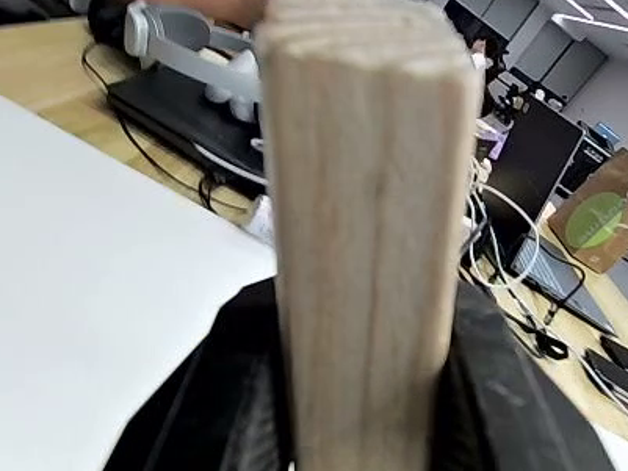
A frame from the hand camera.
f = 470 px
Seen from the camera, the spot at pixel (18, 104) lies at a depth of 44 centimeters.
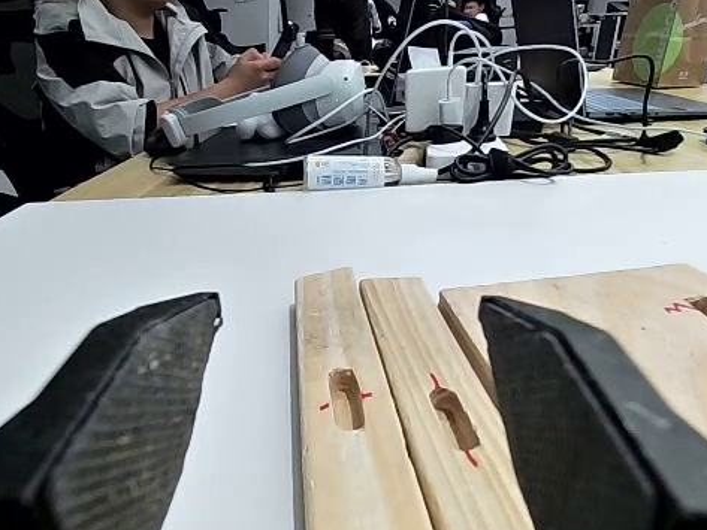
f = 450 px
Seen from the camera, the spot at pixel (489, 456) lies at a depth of 14 centimeters.
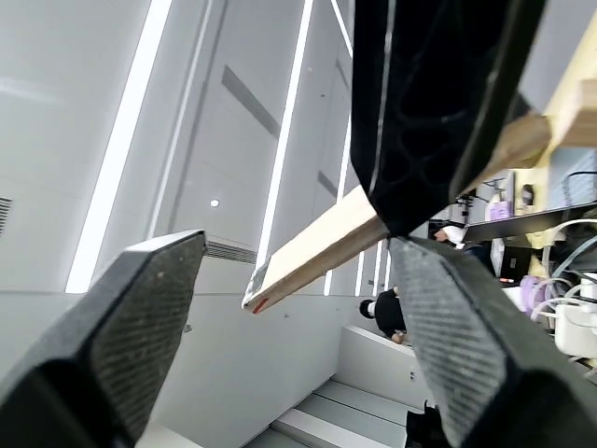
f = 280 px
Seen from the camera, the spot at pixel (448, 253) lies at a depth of 7 centimeters.
